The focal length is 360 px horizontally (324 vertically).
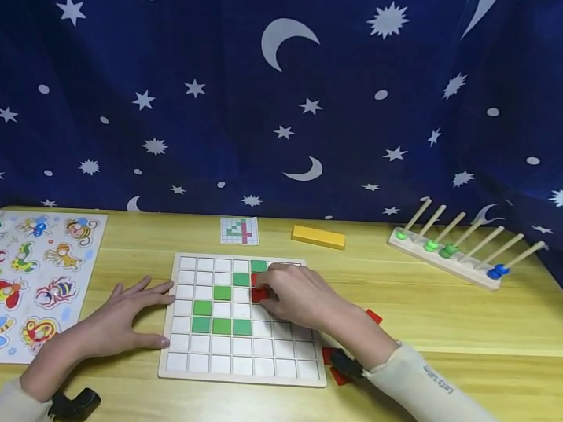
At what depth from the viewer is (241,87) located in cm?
47.1

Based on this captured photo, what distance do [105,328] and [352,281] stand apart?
0.41 metres

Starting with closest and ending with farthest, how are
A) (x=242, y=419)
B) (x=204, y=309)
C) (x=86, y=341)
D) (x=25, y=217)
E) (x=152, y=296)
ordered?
1. (x=86, y=341)
2. (x=242, y=419)
3. (x=152, y=296)
4. (x=204, y=309)
5. (x=25, y=217)

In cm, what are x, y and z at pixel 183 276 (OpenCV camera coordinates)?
(-15.7, 11.7, 56.4)

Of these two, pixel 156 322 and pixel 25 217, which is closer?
pixel 156 322

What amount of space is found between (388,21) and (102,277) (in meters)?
0.52

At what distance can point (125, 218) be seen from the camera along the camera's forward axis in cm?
63.2

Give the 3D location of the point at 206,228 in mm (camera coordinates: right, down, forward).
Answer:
(-139, 35, 659)

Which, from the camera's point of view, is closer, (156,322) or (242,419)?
(242,419)

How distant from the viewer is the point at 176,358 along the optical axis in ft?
1.53

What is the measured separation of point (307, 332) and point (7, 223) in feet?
1.80

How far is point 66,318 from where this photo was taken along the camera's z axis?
47.0 centimetres

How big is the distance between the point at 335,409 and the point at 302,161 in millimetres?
383

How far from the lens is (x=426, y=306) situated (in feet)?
2.05

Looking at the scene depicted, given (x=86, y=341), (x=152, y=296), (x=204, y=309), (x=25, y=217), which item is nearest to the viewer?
(x=86, y=341)

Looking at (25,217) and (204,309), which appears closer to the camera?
(204,309)

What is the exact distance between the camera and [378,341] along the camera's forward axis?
0.44 meters

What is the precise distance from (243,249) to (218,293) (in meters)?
0.11

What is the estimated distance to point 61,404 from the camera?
1.216 feet

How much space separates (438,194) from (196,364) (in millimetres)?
489

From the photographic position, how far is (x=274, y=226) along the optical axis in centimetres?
68.3

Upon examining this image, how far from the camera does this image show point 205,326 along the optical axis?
1.664ft

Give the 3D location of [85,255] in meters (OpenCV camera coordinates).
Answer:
(-0.324, 0.083, 0.549)
